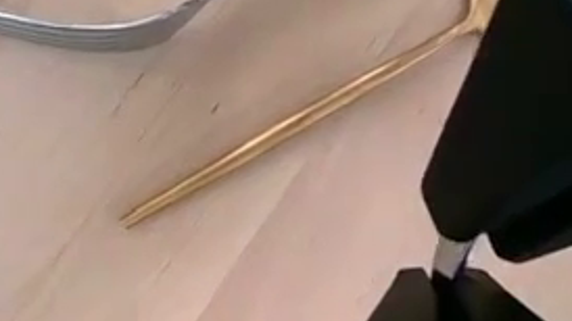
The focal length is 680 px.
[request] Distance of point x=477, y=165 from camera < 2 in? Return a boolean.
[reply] False
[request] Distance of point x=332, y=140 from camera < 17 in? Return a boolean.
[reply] True
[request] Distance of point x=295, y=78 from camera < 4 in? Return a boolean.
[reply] False
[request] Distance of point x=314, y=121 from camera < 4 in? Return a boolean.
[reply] False
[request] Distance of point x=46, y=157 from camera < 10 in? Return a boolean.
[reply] True
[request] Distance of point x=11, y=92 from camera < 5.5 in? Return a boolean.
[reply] False
